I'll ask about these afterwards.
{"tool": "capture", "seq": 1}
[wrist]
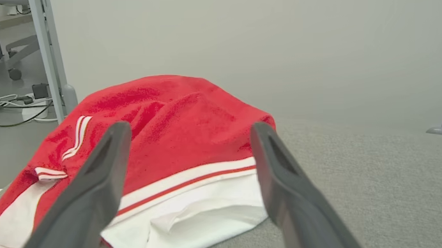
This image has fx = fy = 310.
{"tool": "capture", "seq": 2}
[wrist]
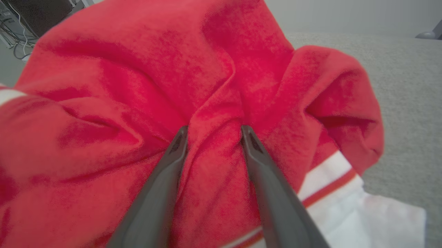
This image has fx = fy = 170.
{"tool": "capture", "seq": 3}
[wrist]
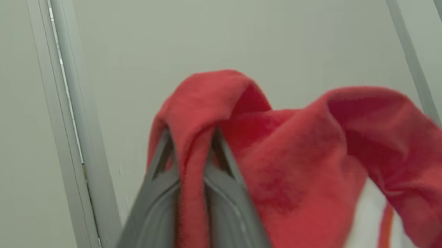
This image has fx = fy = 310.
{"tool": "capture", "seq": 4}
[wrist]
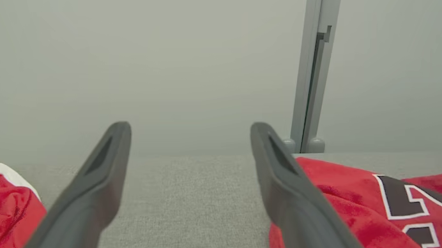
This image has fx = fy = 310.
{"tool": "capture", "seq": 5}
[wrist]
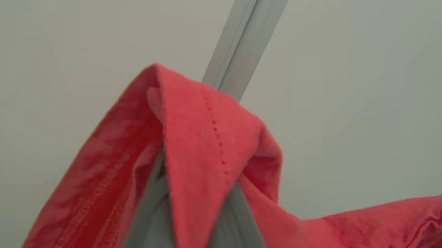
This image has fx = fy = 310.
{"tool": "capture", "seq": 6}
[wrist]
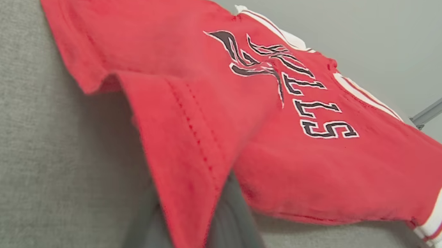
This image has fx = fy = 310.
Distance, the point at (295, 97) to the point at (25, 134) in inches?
9.0 inches.
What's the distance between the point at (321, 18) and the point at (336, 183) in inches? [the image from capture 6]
25.8 inches.
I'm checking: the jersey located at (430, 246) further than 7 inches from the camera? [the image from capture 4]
Yes.
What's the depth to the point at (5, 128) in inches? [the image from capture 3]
16.7 inches.
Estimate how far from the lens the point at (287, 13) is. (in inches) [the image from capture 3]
28.6 inches.
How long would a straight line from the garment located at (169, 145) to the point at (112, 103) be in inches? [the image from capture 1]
4.8 inches.
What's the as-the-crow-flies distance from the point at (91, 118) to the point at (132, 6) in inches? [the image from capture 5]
5.0 inches.
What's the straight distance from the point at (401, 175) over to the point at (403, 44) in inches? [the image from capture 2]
6.7 inches.
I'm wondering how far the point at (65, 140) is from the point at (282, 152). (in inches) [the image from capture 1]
12.0 inches.
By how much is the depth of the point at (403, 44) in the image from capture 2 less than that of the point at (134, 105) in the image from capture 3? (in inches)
13.3 inches.
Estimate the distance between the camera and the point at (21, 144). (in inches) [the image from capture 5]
12.2 inches.
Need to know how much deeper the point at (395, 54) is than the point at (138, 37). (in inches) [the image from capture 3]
14.8 inches.
